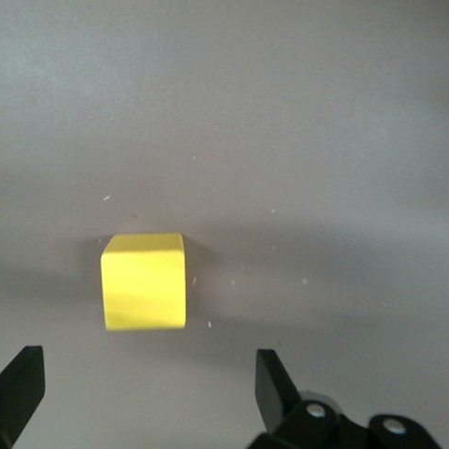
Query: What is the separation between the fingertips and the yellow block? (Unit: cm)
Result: 6.3 cm.
